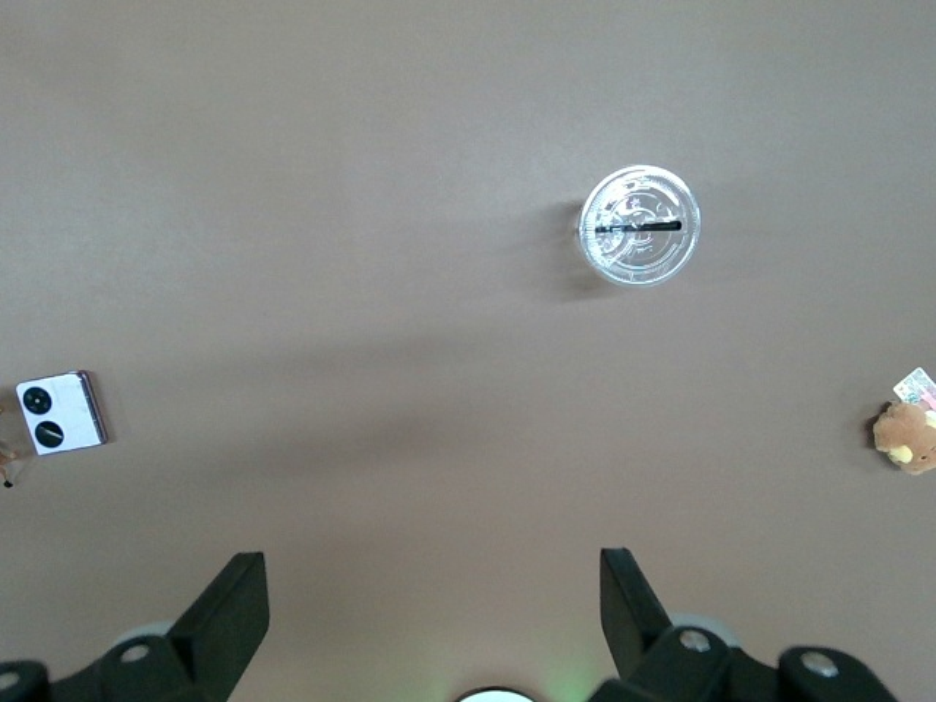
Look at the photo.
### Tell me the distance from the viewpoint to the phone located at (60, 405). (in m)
0.62 meters from the camera.

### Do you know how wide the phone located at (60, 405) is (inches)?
It measures about 3 inches.

